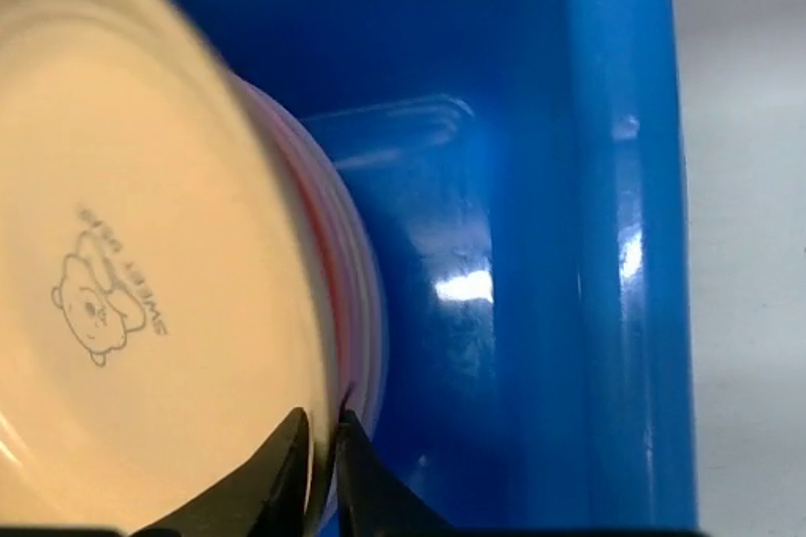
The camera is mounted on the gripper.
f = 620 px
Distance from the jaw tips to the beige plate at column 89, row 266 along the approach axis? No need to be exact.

about 5 cm

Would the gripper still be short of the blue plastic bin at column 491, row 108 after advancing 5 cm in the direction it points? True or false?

true

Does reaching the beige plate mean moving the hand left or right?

left

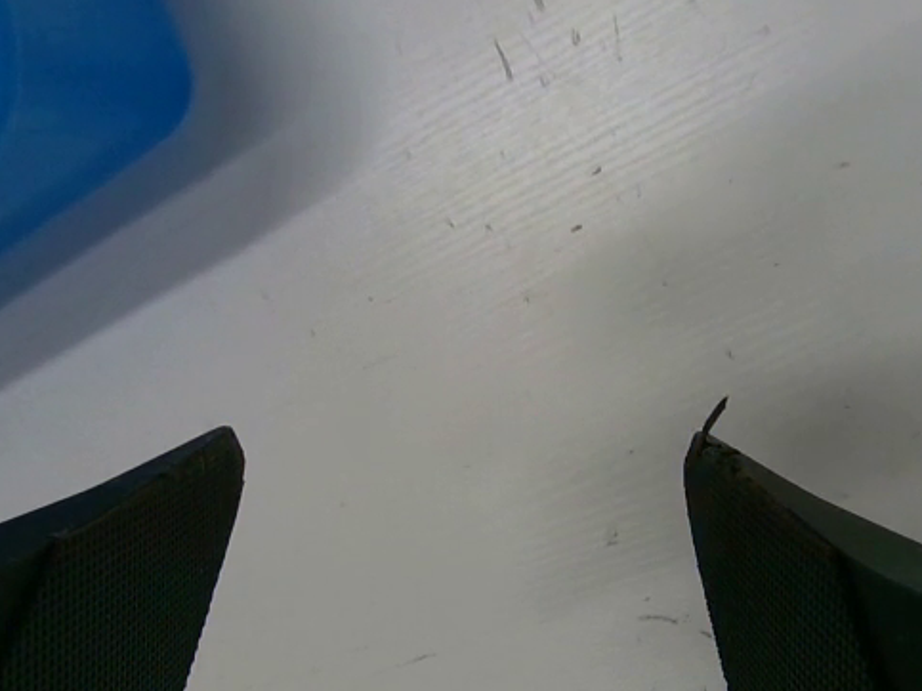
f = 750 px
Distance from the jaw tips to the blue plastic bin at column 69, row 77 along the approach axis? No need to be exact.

about 15 cm

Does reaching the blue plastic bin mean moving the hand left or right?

left

